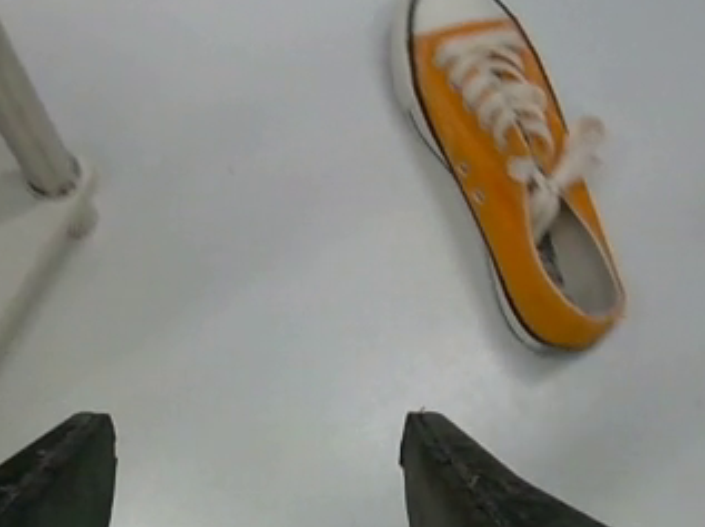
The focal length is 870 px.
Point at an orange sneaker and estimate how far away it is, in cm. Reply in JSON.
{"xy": [474, 87], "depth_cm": 48.8}
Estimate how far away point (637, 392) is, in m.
0.506
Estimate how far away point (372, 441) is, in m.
0.497
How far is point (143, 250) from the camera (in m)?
0.525
